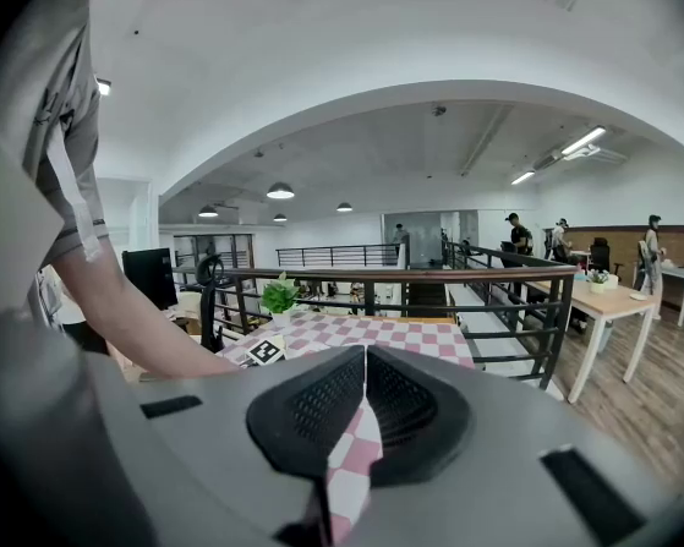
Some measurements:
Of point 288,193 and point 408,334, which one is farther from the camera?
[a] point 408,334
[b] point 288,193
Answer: b
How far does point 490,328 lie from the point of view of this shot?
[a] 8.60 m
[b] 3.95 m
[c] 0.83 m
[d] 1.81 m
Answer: d
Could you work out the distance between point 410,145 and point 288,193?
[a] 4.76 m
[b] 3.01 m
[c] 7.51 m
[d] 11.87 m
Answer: b
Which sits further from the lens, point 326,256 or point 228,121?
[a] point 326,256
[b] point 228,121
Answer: a
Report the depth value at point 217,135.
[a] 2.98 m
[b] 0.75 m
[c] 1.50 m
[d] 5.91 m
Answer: c
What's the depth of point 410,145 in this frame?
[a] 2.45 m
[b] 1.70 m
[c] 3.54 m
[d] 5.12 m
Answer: c
